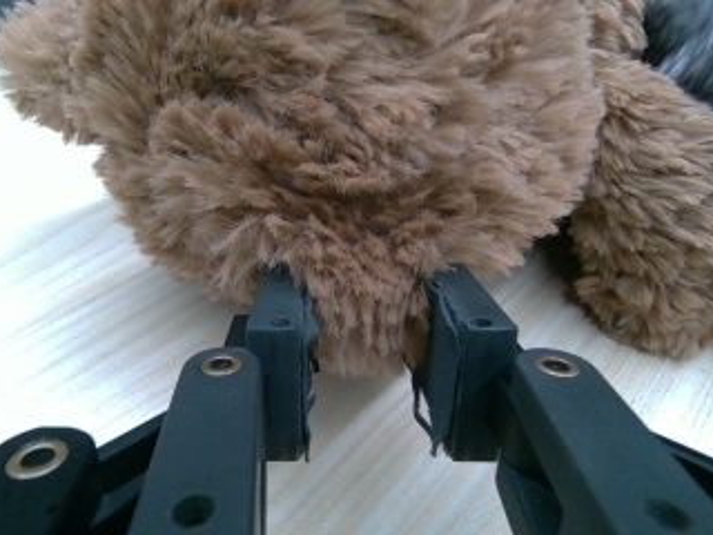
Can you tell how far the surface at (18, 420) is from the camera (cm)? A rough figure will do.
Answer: About 13 cm
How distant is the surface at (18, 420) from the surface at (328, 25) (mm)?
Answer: About 132 mm
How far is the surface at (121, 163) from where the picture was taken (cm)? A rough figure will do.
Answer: About 9 cm
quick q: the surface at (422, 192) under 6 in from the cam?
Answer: Yes
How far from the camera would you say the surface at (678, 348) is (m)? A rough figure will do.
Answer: About 0.17 m
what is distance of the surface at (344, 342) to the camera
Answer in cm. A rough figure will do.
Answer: About 9 cm
